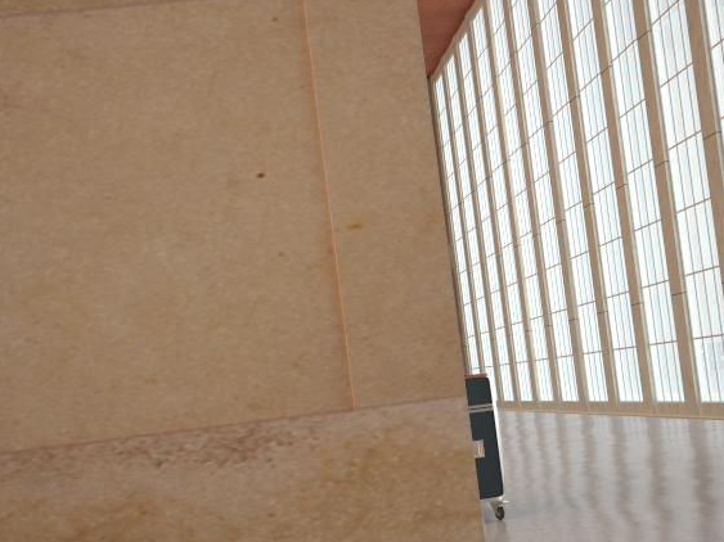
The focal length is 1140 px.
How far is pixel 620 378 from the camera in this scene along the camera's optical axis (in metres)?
36.0

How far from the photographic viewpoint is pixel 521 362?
48.6m

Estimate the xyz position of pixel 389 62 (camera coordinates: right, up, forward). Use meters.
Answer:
(0.13, 1.01, 5.65)

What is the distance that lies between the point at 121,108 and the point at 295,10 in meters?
0.97

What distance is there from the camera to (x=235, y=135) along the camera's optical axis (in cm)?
557

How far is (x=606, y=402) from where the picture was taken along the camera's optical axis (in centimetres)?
3745

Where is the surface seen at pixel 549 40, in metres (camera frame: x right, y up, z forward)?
(6.46, 7.91, 40.00)

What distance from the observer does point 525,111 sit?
43904 millimetres

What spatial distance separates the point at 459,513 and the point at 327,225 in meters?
1.54

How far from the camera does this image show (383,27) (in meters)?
5.67

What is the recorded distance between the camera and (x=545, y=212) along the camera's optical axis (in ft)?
140

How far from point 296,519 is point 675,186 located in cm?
2650

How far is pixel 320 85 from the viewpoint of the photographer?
561 cm

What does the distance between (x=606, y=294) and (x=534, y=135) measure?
886cm

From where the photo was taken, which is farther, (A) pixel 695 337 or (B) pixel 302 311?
(A) pixel 695 337

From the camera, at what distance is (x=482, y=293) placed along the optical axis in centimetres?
5478

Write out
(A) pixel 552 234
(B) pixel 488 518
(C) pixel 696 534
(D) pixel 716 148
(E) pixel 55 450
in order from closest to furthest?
(E) pixel 55 450
(C) pixel 696 534
(B) pixel 488 518
(D) pixel 716 148
(A) pixel 552 234

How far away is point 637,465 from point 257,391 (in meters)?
11.2

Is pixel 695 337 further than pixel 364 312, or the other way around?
pixel 695 337

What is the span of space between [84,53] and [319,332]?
1748mm

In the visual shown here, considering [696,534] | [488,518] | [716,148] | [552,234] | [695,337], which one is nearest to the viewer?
[696,534]

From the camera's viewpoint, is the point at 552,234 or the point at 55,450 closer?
the point at 55,450

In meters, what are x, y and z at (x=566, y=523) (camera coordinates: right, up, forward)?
(1.97, -2.43, 10.84)
